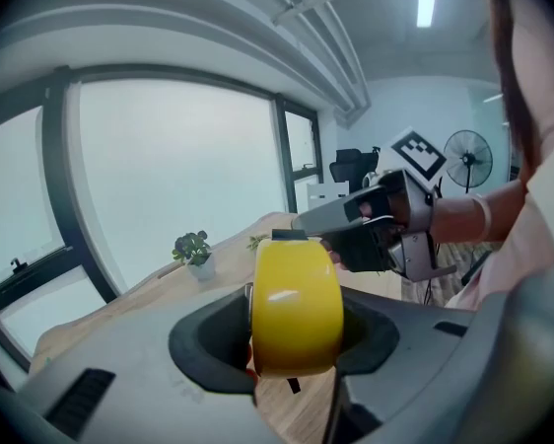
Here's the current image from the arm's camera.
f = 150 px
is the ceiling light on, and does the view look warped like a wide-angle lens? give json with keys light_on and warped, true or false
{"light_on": true, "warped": true}

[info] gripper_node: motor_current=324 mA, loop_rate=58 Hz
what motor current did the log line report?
324 mA

Between the spot at pixel (255, 85) and the yellow case at (297, 304), which is further from where the shot was taken?
the spot at pixel (255, 85)

Say which is more distant from the camera: the spot at pixel (302, 107) or the spot at pixel (313, 89).
the spot at pixel (302, 107)

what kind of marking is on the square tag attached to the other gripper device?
it has a blocky black and white pattern, like a fiducial marker.

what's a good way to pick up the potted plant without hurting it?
grip the pot, not the leaves

